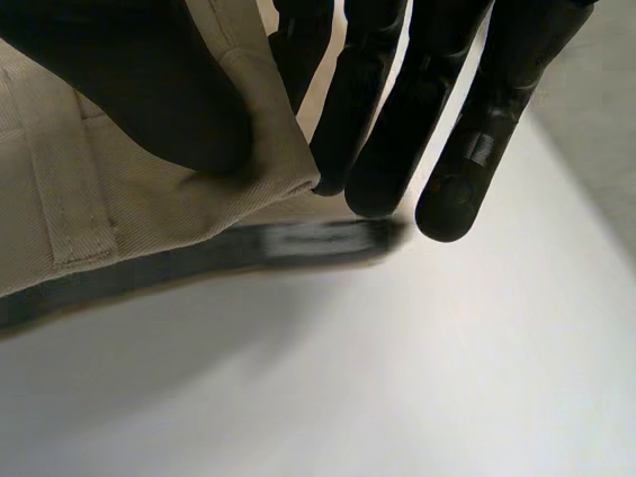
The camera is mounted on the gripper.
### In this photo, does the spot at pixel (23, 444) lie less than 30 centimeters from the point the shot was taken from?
Yes.

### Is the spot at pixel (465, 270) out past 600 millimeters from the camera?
No.

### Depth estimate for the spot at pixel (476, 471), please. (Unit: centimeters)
Somewhere near 24.7 centimeters.

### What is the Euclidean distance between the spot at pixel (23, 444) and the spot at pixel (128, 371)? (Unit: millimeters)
About 38 millimeters, straight-line.

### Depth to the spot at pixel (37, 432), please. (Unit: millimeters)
Estimated at 140 millimeters.

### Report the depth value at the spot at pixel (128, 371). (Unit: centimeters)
The depth is 16.3 centimeters.

